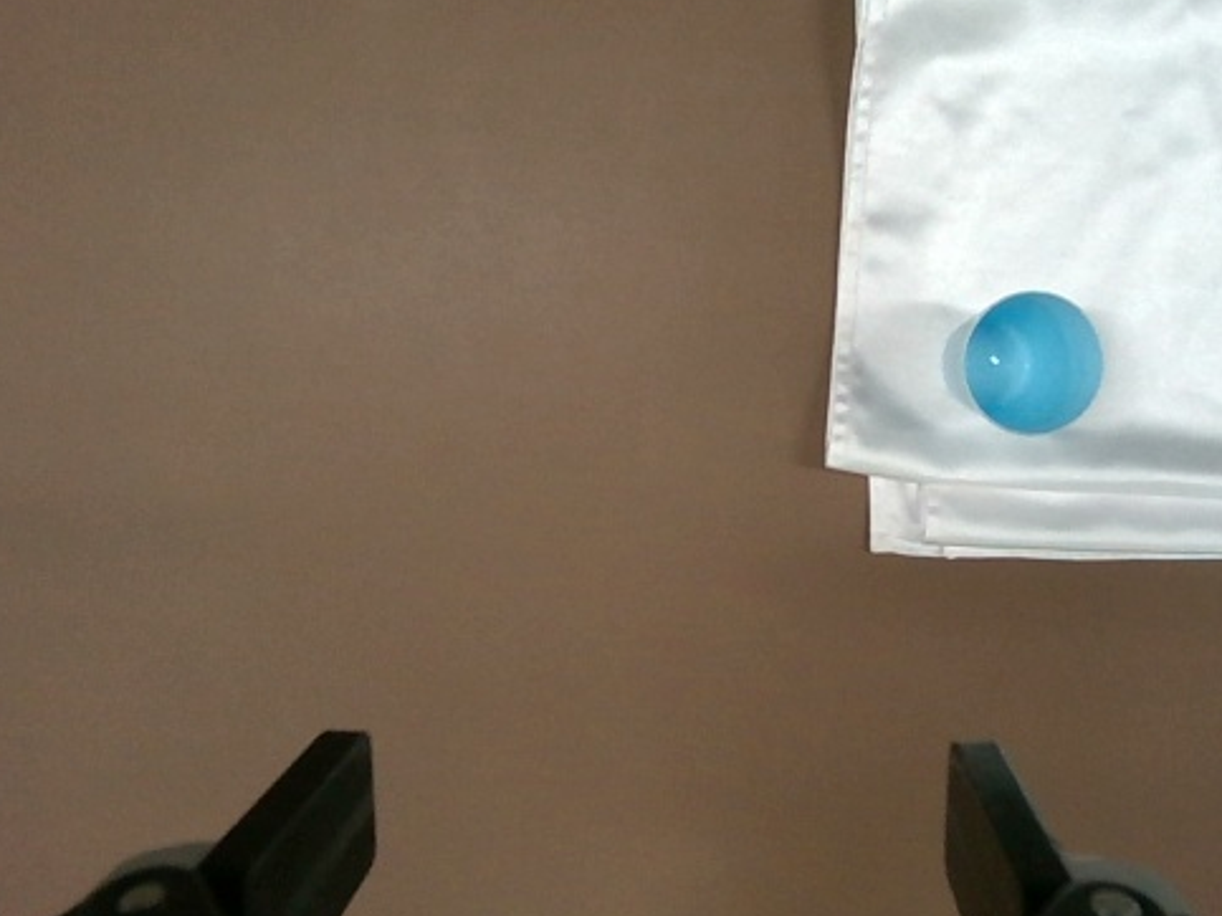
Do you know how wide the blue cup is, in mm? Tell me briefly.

The blue cup is roughly 78mm across.

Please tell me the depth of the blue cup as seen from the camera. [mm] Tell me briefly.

The range from the camera to the blue cup is 529mm.

